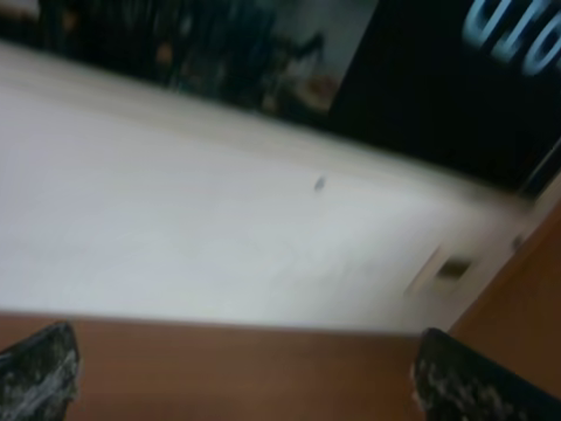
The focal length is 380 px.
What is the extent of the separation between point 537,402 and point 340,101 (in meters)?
0.576

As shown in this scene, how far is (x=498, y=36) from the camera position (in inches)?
24.50

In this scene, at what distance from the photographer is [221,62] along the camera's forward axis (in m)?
0.511

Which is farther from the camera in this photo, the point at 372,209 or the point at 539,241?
the point at 539,241

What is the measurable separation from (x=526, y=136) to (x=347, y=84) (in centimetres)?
42.6

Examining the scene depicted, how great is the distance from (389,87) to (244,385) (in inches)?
21.46

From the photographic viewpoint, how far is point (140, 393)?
1.798 ft

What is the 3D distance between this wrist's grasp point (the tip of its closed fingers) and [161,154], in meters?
0.450

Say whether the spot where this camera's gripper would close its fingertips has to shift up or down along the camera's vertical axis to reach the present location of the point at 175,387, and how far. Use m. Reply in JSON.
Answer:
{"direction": "down", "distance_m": 0.243}

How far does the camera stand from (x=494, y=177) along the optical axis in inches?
32.11

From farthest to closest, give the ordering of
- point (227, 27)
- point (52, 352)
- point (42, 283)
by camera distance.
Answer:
point (42, 283)
point (227, 27)
point (52, 352)

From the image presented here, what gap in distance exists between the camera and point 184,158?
20.37 inches

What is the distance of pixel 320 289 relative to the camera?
76.4 cm

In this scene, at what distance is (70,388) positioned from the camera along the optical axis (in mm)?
88

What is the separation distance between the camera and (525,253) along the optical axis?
895mm

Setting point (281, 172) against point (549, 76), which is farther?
point (549, 76)

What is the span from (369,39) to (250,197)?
0.289 m

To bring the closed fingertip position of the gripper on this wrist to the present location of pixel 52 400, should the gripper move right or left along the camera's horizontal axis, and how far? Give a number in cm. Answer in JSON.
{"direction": "left", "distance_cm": 4.3}

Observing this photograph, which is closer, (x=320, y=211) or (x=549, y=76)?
(x=320, y=211)

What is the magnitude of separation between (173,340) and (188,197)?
0.273 metres

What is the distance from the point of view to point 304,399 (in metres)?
0.665

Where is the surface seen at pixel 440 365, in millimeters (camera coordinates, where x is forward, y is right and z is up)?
(89, 36, -35)

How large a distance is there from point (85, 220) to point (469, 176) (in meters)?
0.713

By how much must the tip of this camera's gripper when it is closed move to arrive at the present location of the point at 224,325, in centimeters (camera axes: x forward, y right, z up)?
(63.8, -10.1, -19.0)

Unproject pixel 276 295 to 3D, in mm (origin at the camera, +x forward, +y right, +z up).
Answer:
(734, -9, -163)

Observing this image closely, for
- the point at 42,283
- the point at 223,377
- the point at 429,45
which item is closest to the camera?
the point at 42,283

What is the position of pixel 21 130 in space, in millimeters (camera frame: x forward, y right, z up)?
(430, -309, 96)
